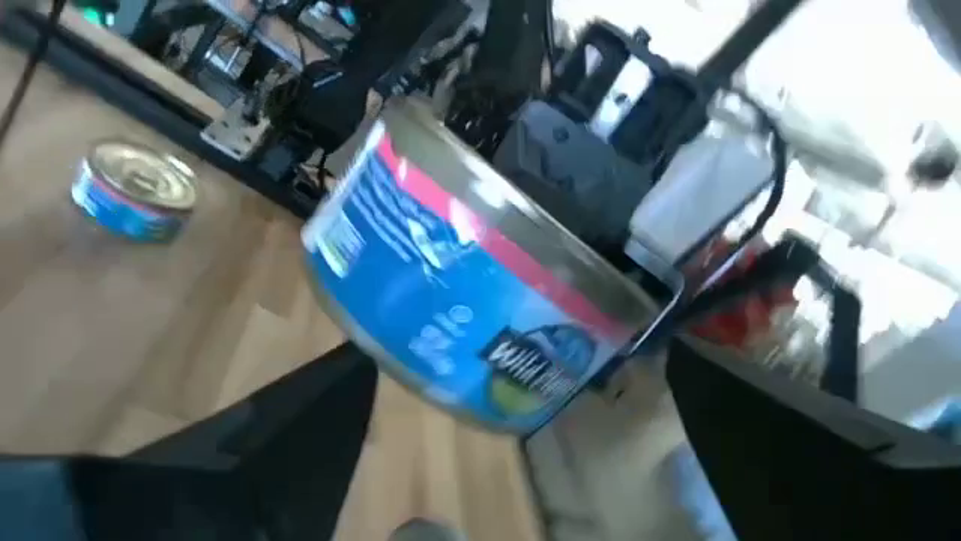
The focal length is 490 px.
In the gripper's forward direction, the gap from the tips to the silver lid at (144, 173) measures 30.3 cm.
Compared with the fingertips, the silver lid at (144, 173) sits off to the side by 29.0 cm to the left.
